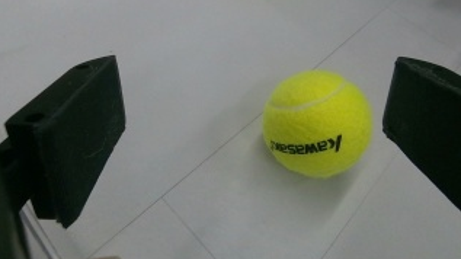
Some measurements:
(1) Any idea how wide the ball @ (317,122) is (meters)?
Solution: The ball @ (317,122): about 0.061 meters.
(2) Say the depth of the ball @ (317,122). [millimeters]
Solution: Roughly 171 millimeters.
